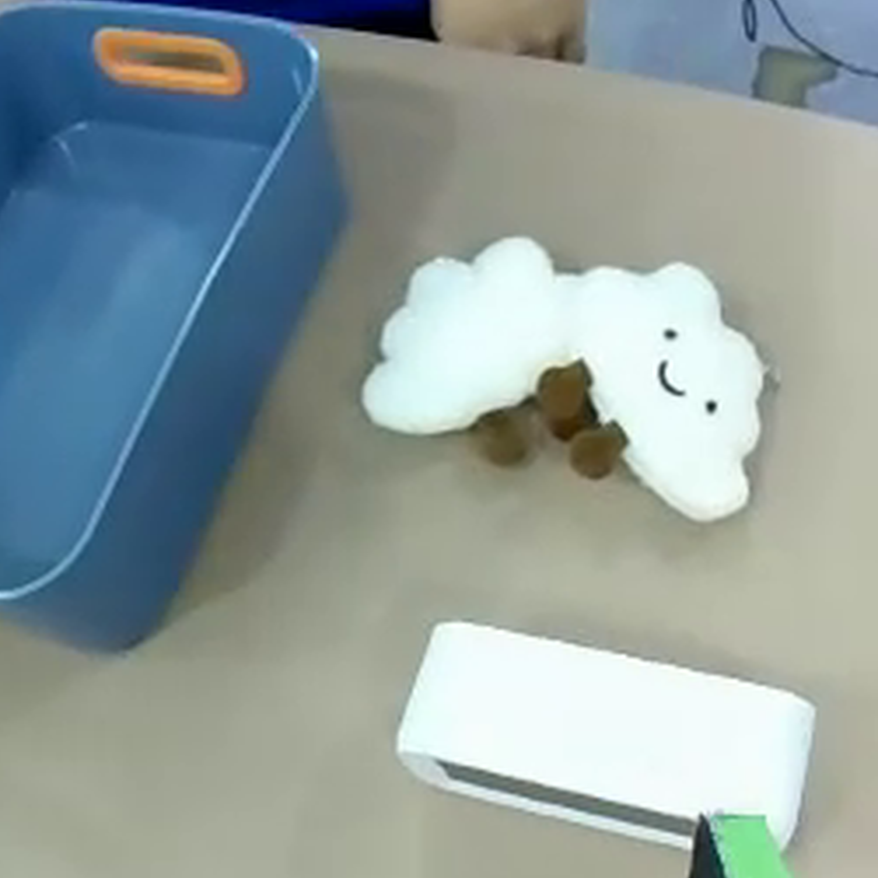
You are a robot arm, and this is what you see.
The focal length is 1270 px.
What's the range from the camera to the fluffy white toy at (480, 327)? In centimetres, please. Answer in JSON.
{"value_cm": 50.7}
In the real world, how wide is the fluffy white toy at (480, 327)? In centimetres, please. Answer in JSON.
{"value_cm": 9.3}
